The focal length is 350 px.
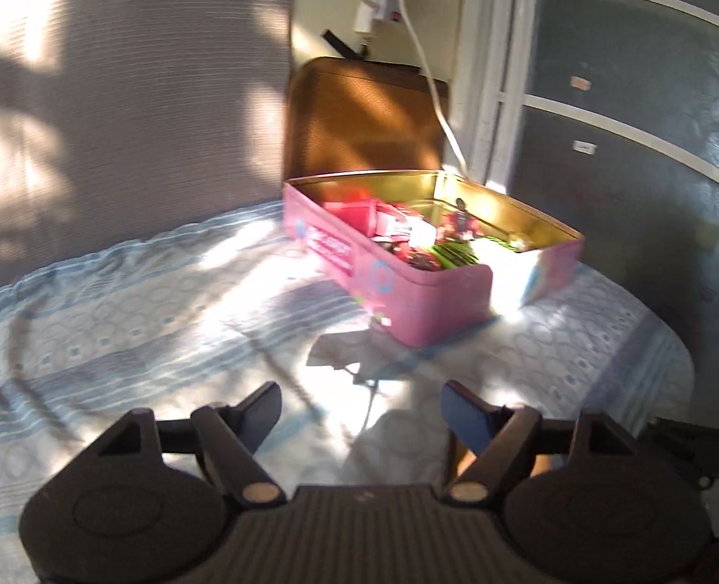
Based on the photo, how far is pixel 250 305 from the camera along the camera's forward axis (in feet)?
1.053

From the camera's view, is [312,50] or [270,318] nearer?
[270,318]

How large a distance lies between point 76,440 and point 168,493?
200 millimetres

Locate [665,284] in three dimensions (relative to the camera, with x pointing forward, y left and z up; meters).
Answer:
(0.421, -0.510, 0.019)

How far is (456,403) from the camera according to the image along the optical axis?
131mm

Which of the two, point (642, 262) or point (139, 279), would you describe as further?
point (642, 262)

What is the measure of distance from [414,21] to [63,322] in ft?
2.277

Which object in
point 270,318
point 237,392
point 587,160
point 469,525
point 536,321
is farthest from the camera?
point 587,160

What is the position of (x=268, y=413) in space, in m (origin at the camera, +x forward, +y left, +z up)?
(0.128, 0.036, -0.047)

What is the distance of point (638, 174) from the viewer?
0.414 metres

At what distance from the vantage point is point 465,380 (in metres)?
0.257

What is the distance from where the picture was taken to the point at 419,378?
25.6 cm

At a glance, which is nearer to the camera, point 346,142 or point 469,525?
point 469,525

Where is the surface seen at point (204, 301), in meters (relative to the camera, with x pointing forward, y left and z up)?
(0.321, 0.151, -0.009)

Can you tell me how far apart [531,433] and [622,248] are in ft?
1.897

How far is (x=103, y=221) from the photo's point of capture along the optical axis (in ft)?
1.151

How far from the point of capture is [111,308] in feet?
0.971

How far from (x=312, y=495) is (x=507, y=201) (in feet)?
1.748

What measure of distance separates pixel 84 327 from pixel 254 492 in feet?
1.064

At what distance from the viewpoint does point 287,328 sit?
11.59 inches

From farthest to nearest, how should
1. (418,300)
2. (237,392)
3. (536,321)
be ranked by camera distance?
(536,321) → (418,300) → (237,392)

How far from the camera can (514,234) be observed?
44.8 cm

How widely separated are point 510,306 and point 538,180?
371 mm
